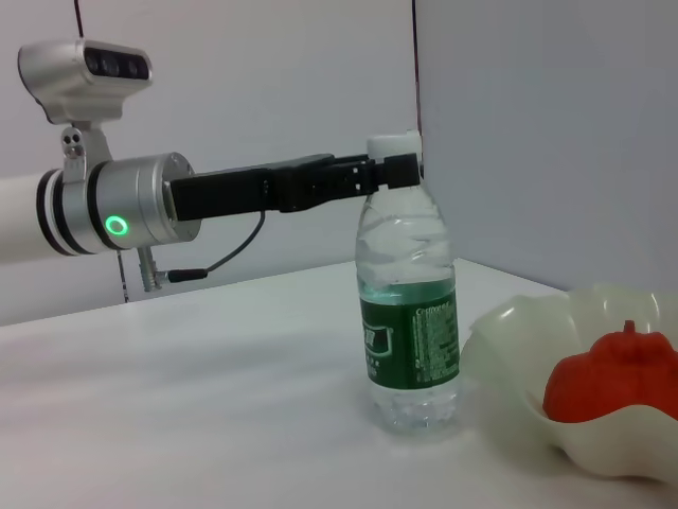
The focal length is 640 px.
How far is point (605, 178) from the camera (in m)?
0.588
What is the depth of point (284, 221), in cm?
81.8
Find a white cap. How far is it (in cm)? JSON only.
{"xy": [389, 145], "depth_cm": 35.8}
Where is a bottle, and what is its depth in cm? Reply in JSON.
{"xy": [404, 259], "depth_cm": 36.8}
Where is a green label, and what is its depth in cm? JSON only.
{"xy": [410, 338], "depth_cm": 37.3}
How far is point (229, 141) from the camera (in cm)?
77.1
